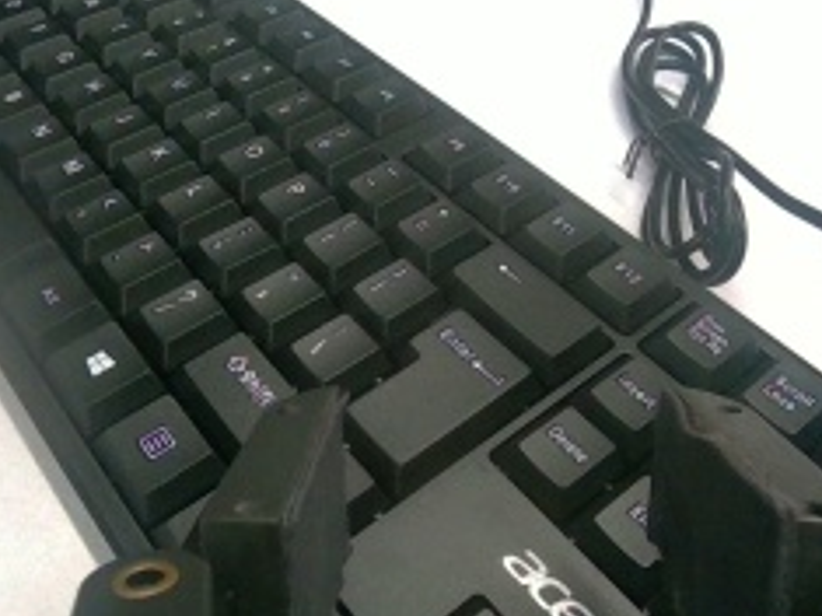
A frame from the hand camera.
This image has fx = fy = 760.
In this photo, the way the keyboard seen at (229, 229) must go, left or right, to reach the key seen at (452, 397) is right.
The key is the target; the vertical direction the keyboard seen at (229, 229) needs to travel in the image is down.
